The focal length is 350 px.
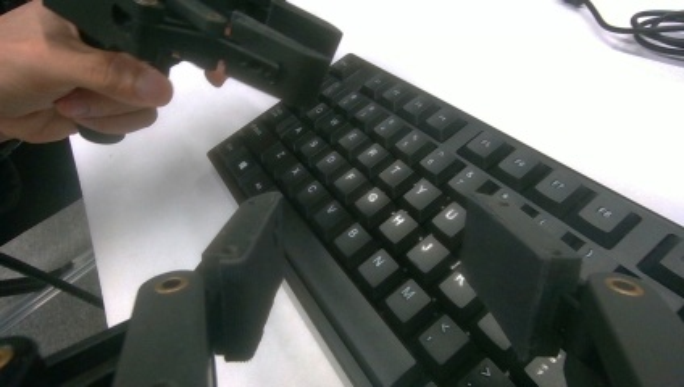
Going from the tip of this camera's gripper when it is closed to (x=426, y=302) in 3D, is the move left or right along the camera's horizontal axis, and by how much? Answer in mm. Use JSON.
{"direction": "right", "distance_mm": 24}

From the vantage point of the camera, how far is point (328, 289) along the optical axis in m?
0.151

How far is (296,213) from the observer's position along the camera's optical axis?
182 mm

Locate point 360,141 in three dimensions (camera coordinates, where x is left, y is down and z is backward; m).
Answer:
(-0.011, -0.029, -0.196)

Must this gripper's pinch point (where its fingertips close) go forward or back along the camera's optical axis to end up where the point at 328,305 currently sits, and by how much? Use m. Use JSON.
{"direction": "forward", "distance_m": 0.034}

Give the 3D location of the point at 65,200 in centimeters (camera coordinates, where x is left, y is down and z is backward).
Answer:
(85.5, 2.3, -107.7)

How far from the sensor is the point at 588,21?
239mm

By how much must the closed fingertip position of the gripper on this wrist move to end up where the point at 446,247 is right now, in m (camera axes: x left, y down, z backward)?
(-0.036, 0.017, -0.037)

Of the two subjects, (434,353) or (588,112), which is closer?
(434,353)

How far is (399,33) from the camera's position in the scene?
294mm

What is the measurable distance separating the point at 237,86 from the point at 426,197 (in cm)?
22.1

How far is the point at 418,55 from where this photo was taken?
0.875 ft

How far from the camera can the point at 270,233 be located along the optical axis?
84 millimetres

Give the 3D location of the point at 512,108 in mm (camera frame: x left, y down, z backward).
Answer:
(-102, -51, -210)

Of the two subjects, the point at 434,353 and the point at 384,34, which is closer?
the point at 434,353

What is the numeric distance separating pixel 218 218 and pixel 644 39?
279mm

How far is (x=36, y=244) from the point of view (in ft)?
4.006

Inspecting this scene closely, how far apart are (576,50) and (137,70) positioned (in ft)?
0.842

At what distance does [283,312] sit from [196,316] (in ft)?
0.394

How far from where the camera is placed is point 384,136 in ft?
0.629

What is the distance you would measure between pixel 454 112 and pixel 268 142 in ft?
0.367

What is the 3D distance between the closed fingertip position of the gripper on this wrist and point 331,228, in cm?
5.7

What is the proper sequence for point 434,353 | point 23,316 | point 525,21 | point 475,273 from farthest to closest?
point 23,316 > point 525,21 > point 434,353 > point 475,273

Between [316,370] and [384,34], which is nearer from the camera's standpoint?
[316,370]

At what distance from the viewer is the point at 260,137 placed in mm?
226

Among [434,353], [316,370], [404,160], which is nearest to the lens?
[434,353]

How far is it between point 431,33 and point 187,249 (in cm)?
24.2
